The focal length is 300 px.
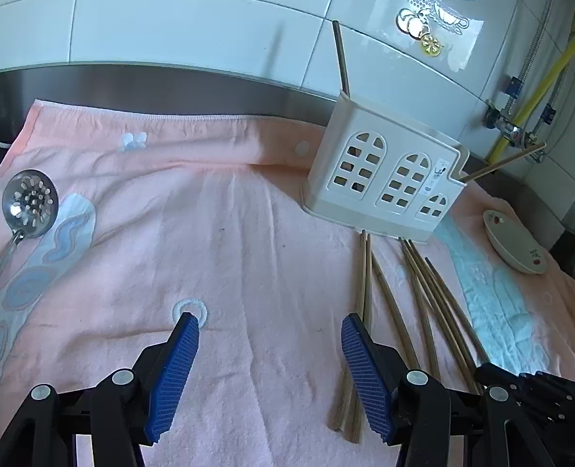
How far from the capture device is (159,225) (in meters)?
0.26

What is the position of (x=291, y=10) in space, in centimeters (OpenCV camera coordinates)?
(1.0, -28.6, 30.3)

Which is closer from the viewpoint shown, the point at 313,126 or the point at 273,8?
the point at 273,8

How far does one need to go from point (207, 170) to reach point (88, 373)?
273 mm

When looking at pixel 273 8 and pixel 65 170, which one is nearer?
pixel 65 170

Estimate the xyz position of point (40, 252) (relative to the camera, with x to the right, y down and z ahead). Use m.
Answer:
(-0.212, 0.015, 0.191)

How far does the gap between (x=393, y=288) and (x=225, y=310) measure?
0.18 m

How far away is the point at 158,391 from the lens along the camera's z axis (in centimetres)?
6.6

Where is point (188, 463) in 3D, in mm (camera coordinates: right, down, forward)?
(-55, 133, 126)

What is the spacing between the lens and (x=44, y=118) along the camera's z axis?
268mm

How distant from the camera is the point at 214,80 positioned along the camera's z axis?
329mm

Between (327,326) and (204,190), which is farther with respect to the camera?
(204,190)

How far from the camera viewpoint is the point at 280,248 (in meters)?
0.29

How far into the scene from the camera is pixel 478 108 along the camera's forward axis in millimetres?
445

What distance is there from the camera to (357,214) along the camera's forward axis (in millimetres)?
350

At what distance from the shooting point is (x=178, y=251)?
0.24 meters

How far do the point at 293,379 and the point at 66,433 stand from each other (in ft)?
0.54

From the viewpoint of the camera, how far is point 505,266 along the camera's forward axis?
1.452 ft

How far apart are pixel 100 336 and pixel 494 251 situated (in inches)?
23.82

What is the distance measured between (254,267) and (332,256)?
90 mm

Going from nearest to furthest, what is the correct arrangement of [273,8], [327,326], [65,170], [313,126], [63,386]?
[63,386] < [327,326] < [65,170] < [273,8] < [313,126]

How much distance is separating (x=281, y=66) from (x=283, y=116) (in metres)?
0.07

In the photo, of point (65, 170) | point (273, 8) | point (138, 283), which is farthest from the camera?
point (273, 8)
